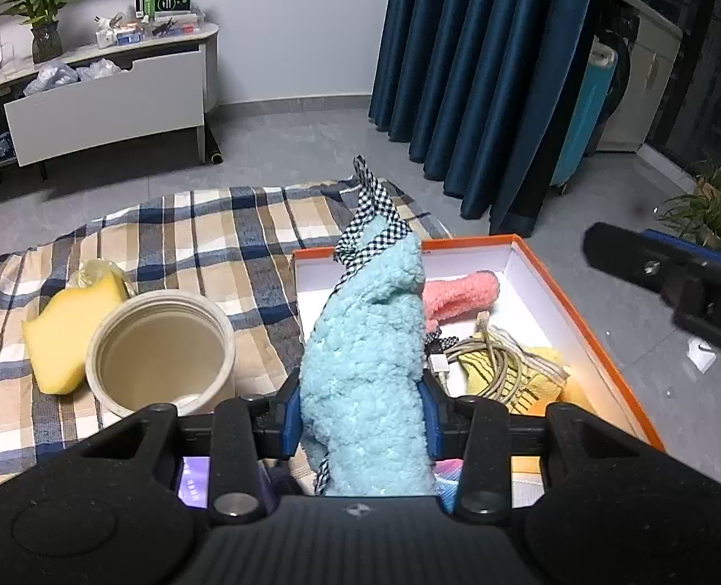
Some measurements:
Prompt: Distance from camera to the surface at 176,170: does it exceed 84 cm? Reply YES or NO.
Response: YES

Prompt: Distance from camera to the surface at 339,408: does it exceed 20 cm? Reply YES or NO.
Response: NO

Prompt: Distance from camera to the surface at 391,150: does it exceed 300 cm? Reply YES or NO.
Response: NO

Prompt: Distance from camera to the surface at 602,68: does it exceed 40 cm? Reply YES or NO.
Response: YES

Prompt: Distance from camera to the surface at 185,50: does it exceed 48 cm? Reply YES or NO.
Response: YES

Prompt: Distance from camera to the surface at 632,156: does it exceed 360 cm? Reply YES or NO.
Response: NO

